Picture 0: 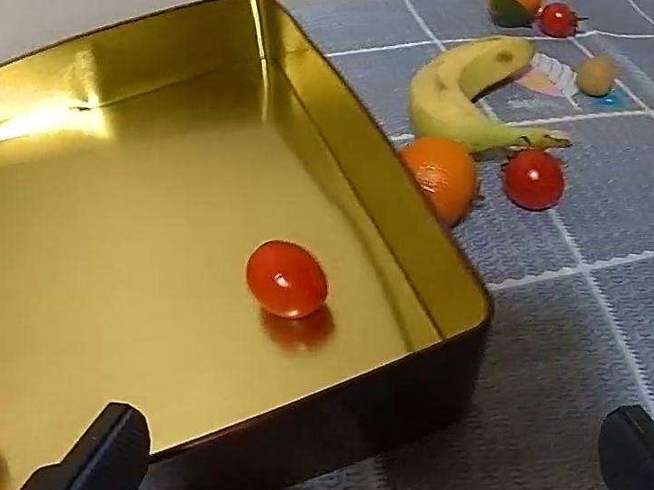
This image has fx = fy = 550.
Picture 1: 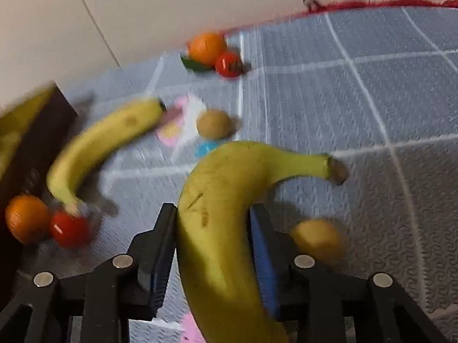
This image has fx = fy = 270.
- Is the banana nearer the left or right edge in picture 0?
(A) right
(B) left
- (A) right
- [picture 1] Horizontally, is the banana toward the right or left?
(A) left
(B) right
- (A) left
